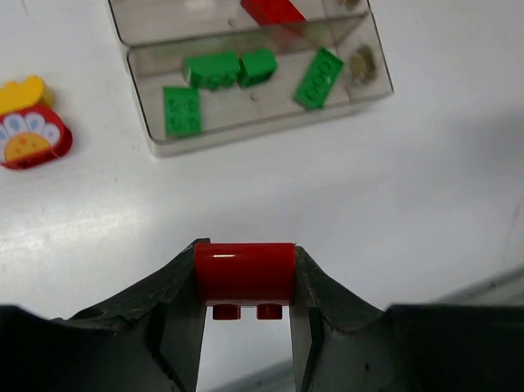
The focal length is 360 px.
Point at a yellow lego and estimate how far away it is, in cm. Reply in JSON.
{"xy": [15, 96], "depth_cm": 27.2}
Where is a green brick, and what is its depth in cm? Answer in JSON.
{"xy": [314, 89], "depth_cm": 36.8}
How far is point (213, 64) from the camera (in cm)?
31.4
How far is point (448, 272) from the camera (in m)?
0.419
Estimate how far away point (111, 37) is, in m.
0.324
